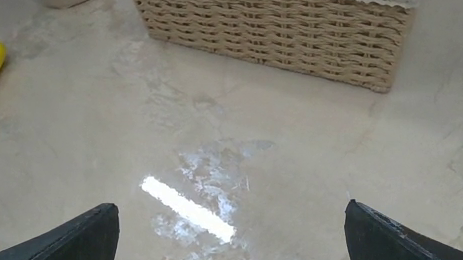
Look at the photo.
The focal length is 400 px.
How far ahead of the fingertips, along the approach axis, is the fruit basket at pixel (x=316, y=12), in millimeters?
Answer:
Moving straight along its axis, the tool tip reaches the level of the fruit basket at pixel (x=316, y=12) after 305 millimeters.
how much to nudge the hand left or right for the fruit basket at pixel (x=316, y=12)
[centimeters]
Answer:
I need to move sideways to line up with the fruit basket at pixel (x=316, y=12), and the move is 8.8 centimeters to the right.
